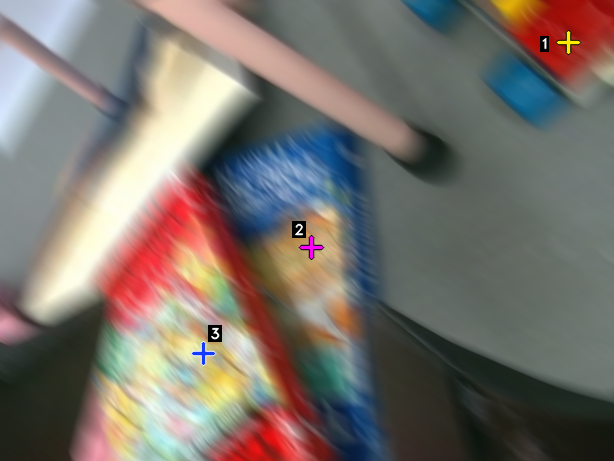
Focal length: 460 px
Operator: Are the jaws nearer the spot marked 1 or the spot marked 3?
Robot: Of the two candidates, the spot marked 1 and the spot marked 3, the one nearest the TCP is the spot marked 3.
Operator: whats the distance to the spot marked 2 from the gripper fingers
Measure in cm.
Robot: Measured at the fingertips, my distance to the spot marked 2 is 9.7 cm.
